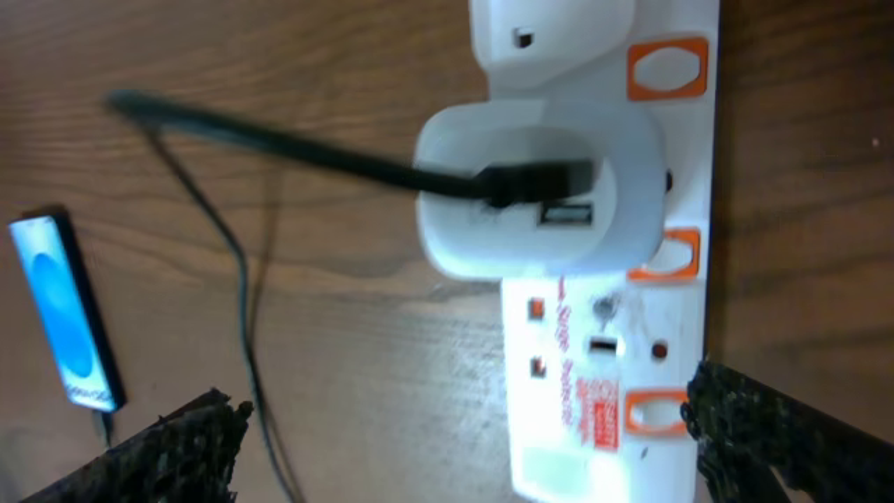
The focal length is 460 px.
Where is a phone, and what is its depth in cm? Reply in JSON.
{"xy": [45, 242], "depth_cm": 33.1}
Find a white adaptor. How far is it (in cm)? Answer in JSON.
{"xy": [588, 235], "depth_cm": 11.3}
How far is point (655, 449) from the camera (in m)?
0.088
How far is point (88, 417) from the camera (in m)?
0.388
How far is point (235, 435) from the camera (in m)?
0.093
